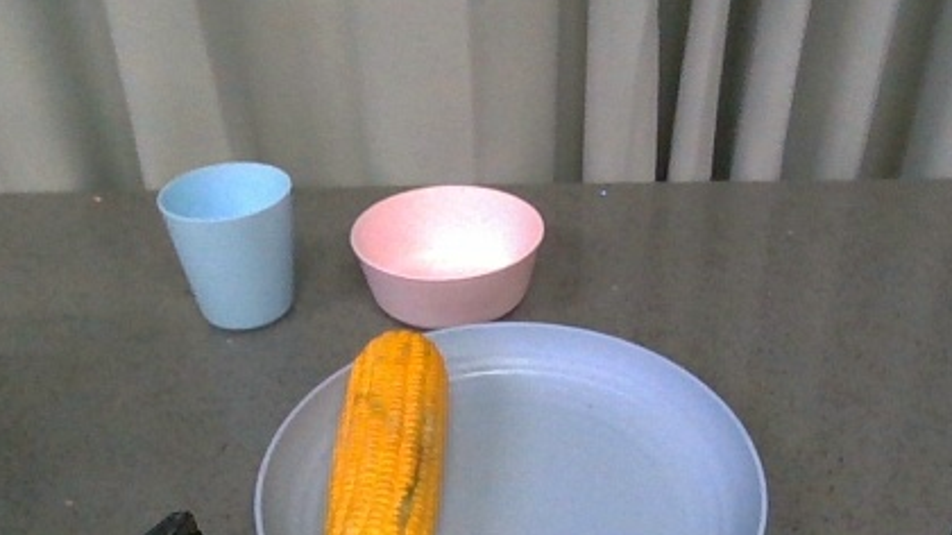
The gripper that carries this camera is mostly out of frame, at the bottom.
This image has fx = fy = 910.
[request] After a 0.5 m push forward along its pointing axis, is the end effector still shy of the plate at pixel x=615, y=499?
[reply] No
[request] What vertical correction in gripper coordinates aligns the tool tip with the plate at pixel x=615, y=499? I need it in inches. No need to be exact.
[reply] It's 8 in down.
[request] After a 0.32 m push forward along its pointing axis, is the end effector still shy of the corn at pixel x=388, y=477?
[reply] No
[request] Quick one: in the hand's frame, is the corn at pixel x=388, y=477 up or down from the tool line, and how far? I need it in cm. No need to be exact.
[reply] The gripper should go 17 cm down.
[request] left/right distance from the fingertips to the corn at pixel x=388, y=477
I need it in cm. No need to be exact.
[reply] 5 cm left, roughly.
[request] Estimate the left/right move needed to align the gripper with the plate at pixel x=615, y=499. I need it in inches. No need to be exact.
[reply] Should be 2 in right.
